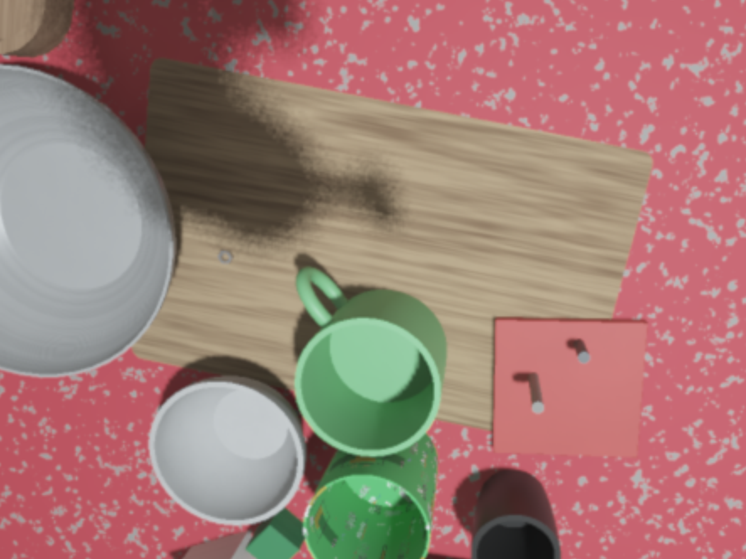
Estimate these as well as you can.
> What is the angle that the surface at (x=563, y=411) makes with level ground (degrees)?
0
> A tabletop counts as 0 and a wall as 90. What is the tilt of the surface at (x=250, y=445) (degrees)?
0
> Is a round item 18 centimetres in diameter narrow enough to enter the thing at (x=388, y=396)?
no
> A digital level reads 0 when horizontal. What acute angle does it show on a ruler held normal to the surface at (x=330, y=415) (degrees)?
0
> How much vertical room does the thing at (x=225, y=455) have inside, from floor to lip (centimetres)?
5
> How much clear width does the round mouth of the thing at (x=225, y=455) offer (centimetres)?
11
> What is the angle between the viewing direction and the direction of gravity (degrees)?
17
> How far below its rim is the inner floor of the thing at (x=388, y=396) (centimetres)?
8
